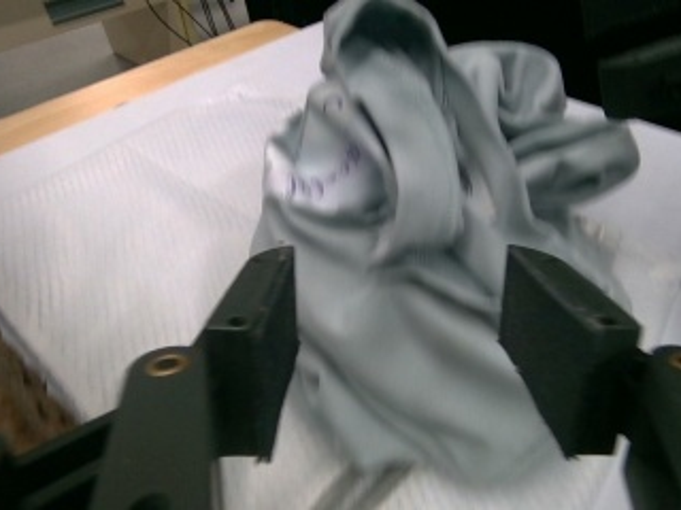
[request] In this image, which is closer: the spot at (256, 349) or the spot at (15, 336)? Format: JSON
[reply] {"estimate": "spot at (256, 349)"}
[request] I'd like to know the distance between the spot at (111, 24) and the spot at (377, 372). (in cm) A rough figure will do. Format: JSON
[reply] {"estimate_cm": 184}
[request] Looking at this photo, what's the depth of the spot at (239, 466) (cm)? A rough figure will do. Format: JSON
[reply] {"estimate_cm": 20}
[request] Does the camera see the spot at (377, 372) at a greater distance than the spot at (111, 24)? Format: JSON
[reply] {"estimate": false}
